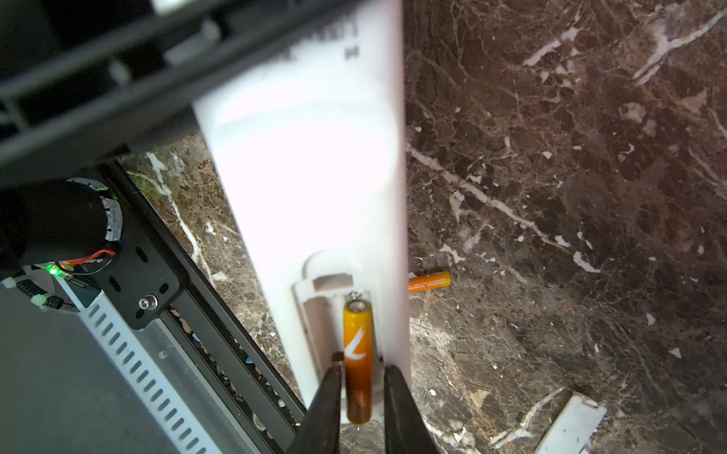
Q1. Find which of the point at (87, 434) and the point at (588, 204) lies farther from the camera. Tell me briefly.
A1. The farther one is the point at (87, 434).

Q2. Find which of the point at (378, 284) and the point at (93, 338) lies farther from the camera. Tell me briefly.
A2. The farther one is the point at (93, 338).

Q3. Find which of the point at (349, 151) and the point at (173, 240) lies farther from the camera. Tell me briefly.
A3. The farther one is the point at (173, 240).

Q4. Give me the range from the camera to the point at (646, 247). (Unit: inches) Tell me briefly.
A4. Approximately 7.1 inches.

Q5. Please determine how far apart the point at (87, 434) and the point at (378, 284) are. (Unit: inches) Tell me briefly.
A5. roughly 14.9 inches

